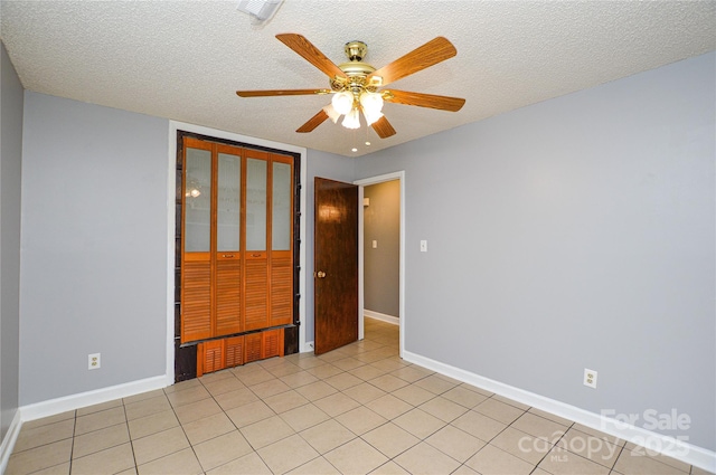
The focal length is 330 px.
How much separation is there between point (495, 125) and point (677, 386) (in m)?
2.26

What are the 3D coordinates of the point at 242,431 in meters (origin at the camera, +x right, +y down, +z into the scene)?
(-0.81, 1.35, 2.32)

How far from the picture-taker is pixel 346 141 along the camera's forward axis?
376cm

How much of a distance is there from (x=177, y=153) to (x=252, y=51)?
63.6 inches

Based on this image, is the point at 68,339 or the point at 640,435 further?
the point at 68,339

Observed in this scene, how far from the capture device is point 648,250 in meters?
2.18

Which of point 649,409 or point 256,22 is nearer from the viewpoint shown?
point 256,22

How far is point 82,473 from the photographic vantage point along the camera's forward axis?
6.28 ft

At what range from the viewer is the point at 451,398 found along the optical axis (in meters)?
2.85

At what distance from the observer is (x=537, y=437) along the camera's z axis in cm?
227

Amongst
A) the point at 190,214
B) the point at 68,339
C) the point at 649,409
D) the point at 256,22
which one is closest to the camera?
the point at 256,22

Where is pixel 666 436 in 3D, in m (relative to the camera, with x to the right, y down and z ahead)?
(1.93, 1.25, 2.09)

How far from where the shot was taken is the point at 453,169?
10.9 ft

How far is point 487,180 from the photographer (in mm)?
3059

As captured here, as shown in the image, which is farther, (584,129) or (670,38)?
(584,129)

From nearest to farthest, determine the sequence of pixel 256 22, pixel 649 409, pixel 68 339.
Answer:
pixel 256 22, pixel 649 409, pixel 68 339

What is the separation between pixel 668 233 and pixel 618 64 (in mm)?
1110

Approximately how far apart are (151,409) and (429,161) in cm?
336

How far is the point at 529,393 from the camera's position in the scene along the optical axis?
107 inches

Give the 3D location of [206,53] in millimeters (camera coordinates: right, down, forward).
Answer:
(-900, -1096, 1983)

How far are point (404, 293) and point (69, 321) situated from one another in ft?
10.00

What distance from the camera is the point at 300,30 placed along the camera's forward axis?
177cm

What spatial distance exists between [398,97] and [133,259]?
2618mm
